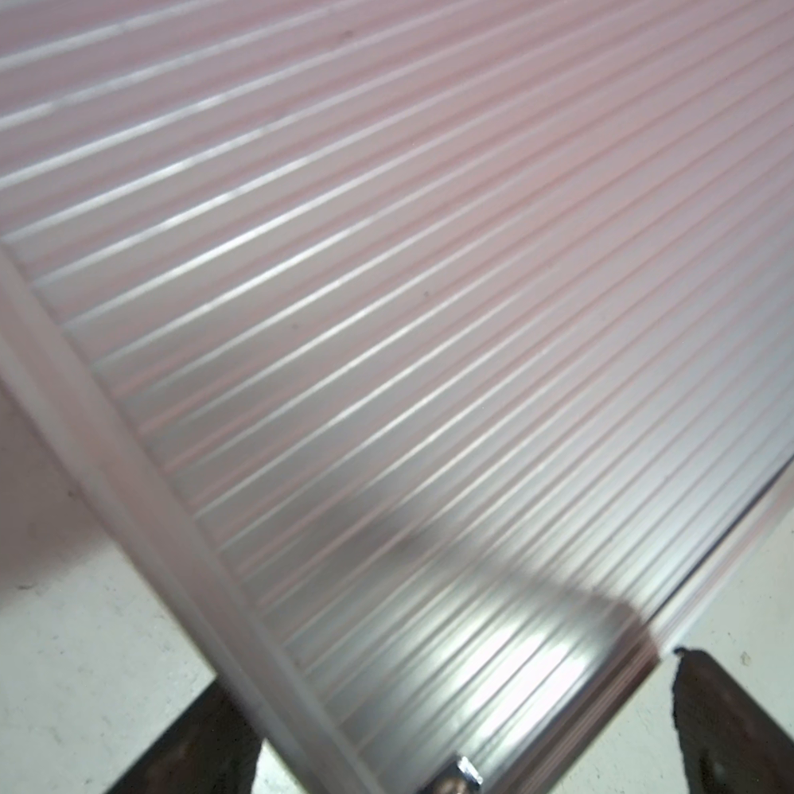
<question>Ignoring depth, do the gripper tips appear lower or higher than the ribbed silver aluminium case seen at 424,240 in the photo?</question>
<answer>Lower.</answer>
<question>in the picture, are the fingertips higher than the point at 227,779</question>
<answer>Yes.</answer>
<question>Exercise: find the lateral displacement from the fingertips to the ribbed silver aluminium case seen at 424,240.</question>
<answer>0.5 cm left.</answer>
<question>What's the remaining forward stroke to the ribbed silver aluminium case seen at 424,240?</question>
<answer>~1.7 cm.</answer>
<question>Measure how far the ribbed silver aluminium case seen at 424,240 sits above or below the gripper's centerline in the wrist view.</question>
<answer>7.1 cm up.</answer>
